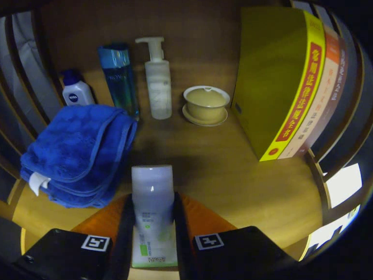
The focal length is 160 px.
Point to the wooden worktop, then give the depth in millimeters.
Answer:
(228, 171), 255 millimeters

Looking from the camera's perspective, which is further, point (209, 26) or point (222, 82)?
point (222, 82)

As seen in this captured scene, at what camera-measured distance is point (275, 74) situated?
18.5 cm

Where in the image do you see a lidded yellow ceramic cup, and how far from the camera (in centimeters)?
(205,103), 29.1 centimeters

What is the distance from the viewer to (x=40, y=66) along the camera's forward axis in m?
0.18

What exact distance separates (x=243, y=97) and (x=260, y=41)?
0.14m

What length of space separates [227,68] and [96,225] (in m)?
0.35

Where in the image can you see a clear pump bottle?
(157, 82)

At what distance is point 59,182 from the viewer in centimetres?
13.4

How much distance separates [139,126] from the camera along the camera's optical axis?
32.3 cm

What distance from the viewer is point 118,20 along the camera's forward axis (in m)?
0.19

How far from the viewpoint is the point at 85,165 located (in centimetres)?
15.1

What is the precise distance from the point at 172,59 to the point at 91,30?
0.574 feet

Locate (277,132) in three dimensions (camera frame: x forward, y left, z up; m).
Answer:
(0.215, -0.140, 0.012)

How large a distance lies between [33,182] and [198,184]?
0.24 m

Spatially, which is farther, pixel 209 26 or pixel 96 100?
pixel 96 100

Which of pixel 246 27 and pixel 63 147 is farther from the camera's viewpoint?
pixel 246 27

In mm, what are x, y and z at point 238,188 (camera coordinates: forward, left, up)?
(232, -86, -86)

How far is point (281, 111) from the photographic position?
0.20m

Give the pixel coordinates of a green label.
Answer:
[144,250]

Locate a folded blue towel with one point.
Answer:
(77, 153)

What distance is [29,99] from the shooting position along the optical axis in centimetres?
17.3
